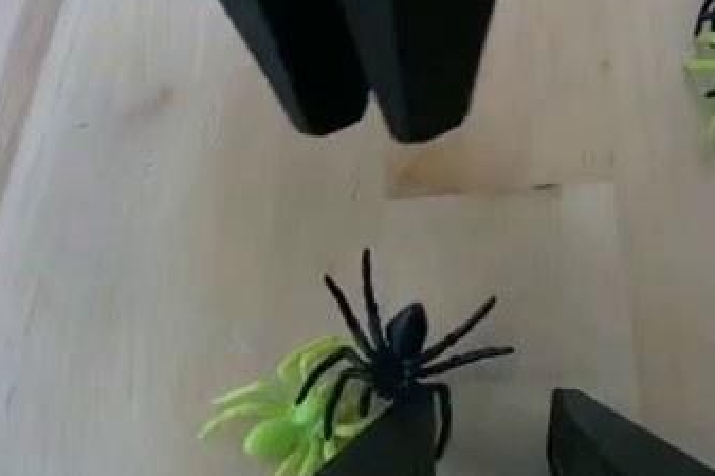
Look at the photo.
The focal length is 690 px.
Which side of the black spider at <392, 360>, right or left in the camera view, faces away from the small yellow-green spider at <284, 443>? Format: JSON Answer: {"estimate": "right"}
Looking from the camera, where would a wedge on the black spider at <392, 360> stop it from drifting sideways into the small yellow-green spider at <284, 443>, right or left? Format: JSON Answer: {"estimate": "left"}
